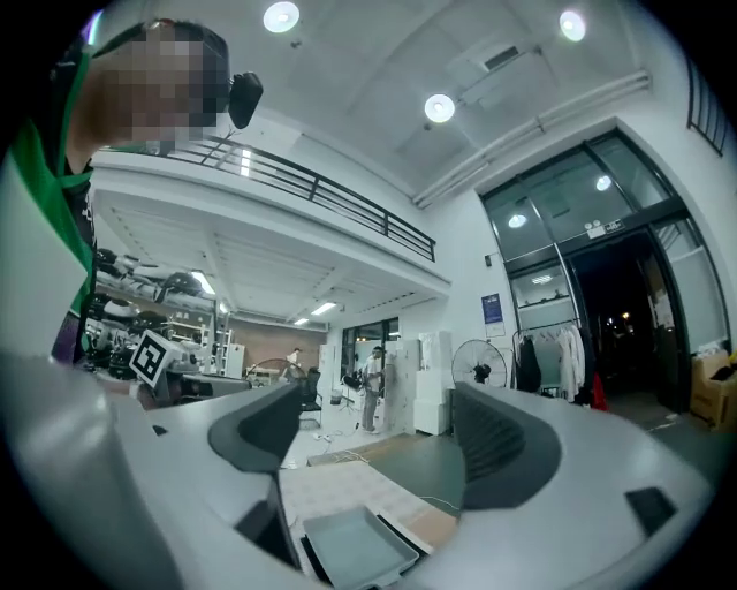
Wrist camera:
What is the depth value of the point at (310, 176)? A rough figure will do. Roughly 2.4 m from the viewpoint.
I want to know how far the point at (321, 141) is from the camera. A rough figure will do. Approximately 2.7 m.
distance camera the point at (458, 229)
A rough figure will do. Its depth is about 3.4 m.
